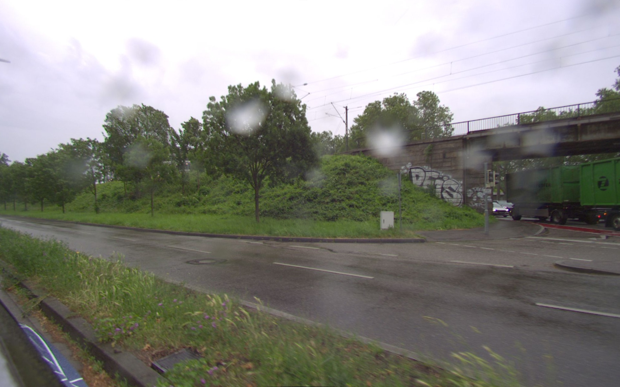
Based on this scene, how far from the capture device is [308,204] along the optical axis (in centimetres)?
2381

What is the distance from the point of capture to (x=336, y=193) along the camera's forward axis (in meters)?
23.7

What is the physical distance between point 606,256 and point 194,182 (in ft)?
125

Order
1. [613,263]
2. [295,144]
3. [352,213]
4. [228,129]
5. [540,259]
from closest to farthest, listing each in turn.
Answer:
[613,263] < [540,259] < [295,144] < [228,129] < [352,213]

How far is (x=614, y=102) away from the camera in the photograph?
4224 centimetres

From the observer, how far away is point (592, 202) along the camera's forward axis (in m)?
18.7

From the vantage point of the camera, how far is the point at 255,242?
14702 millimetres

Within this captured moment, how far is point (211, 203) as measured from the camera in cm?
3155

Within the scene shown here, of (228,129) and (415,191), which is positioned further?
(415,191)

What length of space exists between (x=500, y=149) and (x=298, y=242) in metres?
21.7

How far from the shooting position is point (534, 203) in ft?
82.8

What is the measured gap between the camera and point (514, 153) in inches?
1032

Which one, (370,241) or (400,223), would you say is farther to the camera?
(400,223)

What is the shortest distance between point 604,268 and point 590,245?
6.11 metres

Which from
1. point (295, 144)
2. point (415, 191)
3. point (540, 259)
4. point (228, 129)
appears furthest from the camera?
point (415, 191)

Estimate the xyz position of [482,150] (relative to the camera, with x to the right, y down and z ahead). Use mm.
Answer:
(13525, -3112, 24581)

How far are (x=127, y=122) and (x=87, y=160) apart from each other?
7.55 meters

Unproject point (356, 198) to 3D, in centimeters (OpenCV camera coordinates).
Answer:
(364, 42, 2283)

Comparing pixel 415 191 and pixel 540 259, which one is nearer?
pixel 540 259

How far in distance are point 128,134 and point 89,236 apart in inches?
1462

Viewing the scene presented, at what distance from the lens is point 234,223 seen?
68.4 feet

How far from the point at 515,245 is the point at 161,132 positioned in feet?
154

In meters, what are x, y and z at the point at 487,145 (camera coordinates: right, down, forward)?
(13.77, -3.44, 24.32)
